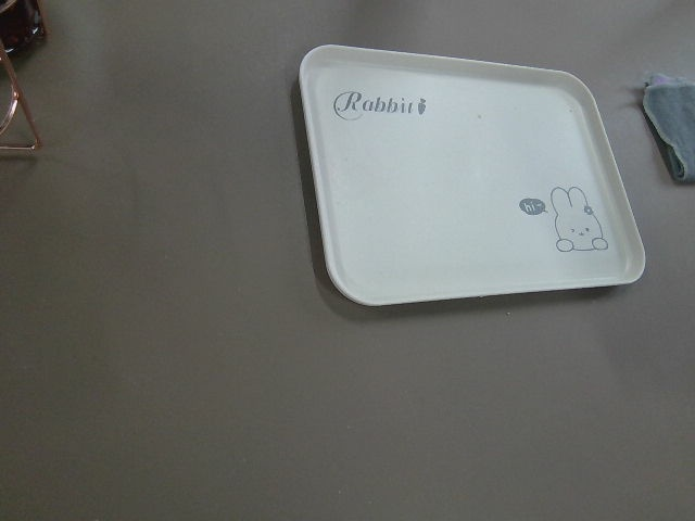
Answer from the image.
How far away from the viewer does the surface at (503, 34) sit?

about 50.9 cm

From this vantage point, how far off is the surface at (496, 29)?

about 50.7 cm

Find the depth of the surface at (11, 228).

about 30.5 cm

Depth of the surface at (649, 25) from the viewer?

about 60.3 cm

Find the distance between the surface at (204, 304) and the camera.

about 32.9 cm

More than 20 cm between the camera and the surface at (627, 466)?

yes

If I'm looking through this camera, how far away is the surface at (36, 111)?

about 33.1 cm

